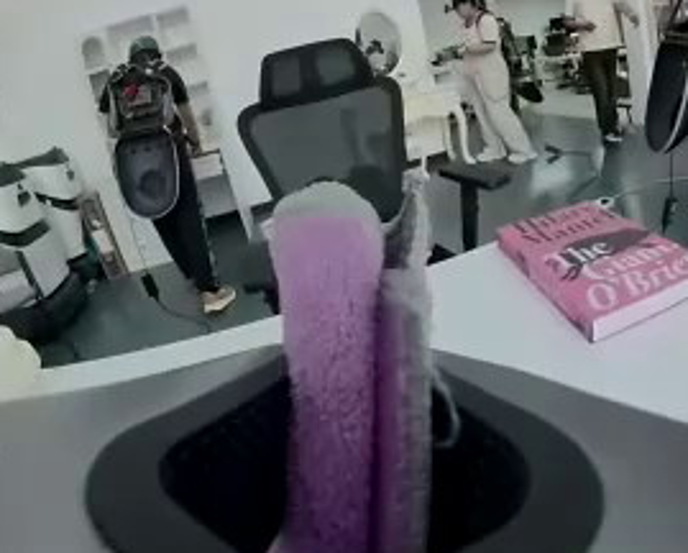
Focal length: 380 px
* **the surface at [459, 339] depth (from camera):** 42.3 centimetres
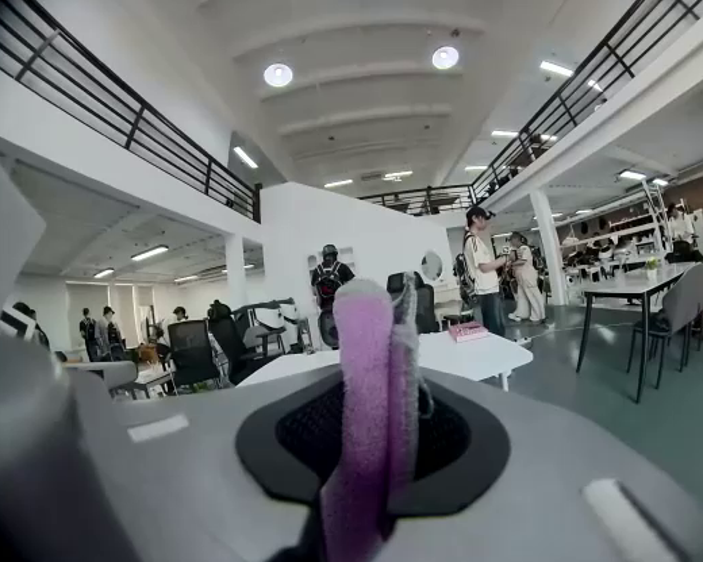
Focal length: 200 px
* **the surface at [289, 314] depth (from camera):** 374.9 centimetres
